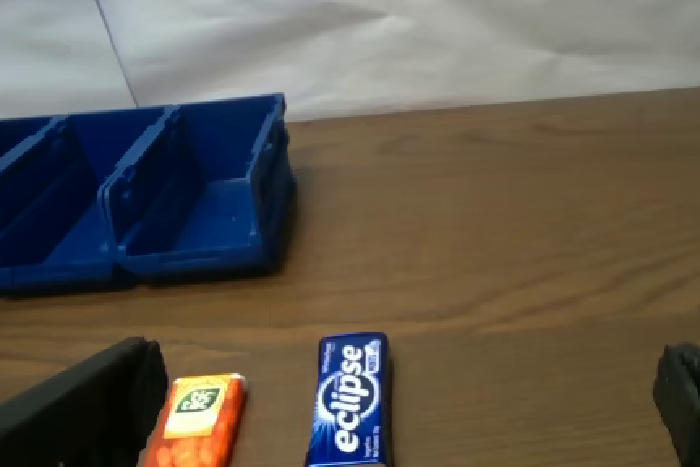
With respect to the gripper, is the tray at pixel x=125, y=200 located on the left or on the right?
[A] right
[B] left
B

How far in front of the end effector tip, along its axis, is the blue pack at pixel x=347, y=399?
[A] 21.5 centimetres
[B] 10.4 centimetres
B

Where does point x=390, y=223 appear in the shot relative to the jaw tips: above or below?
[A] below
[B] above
B

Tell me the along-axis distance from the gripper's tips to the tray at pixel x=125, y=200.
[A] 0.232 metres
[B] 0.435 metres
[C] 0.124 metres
A

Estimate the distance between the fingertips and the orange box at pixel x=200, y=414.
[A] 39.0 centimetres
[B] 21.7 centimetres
B

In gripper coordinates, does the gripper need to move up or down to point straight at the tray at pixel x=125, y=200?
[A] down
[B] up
A

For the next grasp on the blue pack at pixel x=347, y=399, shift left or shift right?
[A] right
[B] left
B

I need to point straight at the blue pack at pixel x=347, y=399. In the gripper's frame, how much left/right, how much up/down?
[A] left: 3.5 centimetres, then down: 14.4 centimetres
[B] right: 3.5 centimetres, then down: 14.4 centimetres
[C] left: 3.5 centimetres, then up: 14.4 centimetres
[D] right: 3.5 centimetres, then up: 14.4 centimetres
A

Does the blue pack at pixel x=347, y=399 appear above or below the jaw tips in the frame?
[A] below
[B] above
A

